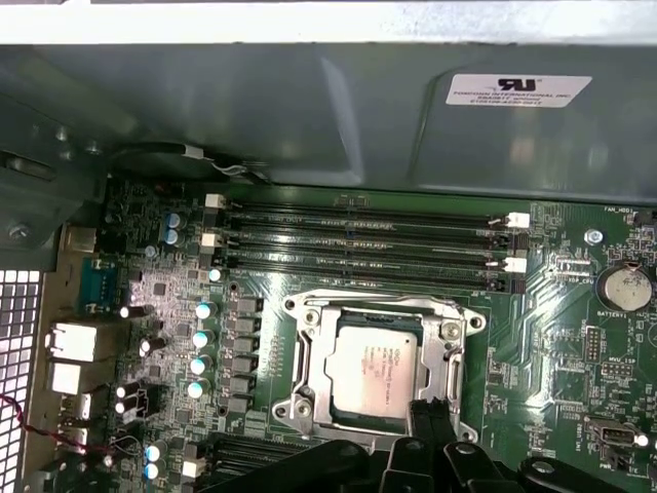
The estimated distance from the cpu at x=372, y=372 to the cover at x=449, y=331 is 1.6 in.
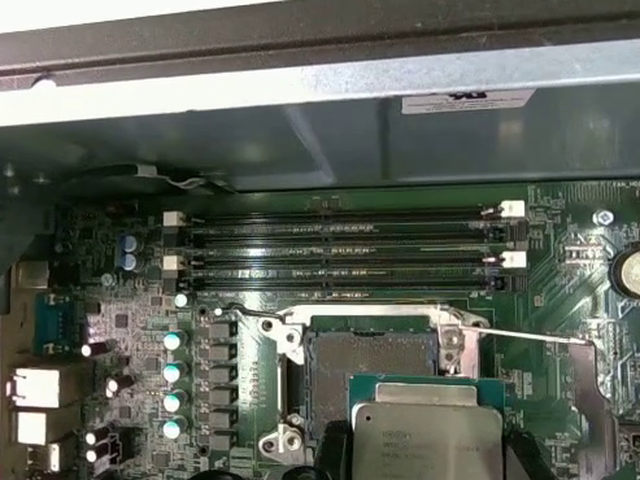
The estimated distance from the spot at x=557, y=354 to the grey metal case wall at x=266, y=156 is 5.8 in.
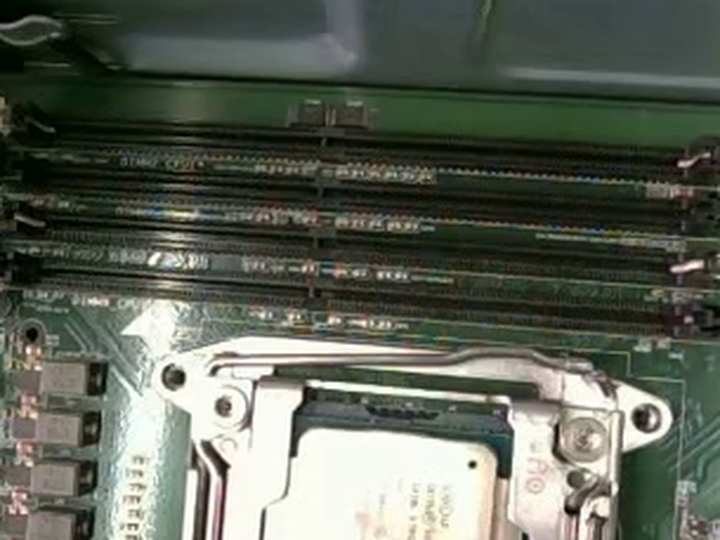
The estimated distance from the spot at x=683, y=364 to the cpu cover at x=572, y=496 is 1.3 in.
